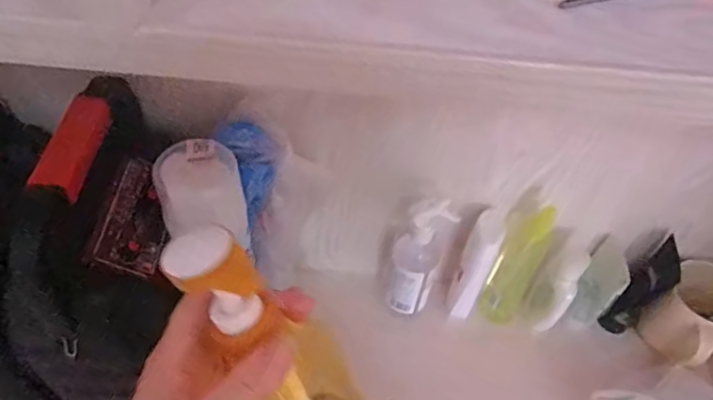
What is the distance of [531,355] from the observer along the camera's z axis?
2.237 ft

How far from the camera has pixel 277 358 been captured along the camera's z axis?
254 mm

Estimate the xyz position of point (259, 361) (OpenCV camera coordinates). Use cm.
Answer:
(-4.6, 7.7, 25.2)

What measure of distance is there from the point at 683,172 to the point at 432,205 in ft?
0.825

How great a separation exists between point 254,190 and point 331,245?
7.98 inches

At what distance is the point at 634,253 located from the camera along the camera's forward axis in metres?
0.653

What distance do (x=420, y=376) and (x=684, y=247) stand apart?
354mm

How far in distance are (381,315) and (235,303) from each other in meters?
0.508

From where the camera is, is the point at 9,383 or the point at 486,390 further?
the point at 486,390

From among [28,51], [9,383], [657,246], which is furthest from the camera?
[657,246]

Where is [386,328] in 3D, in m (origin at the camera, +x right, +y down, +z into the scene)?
(0.040, 0.178, 0.743)

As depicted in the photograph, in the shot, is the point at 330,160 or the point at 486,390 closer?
the point at 330,160

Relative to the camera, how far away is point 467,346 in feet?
2.334

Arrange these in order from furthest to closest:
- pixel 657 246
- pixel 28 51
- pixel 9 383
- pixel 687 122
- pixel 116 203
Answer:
pixel 657 246 > pixel 9 383 > pixel 116 203 > pixel 687 122 > pixel 28 51

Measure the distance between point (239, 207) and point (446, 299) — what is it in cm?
38.1

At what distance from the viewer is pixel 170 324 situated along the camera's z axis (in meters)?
0.276

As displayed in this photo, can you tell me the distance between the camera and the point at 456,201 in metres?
0.611

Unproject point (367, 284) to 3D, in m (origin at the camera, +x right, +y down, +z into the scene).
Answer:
(0.013, 0.117, 0.733)

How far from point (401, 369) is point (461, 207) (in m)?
0.250

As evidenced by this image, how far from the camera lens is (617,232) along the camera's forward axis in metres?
0.636

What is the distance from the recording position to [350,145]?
55.3 cm

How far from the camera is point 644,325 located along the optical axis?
0.670 m
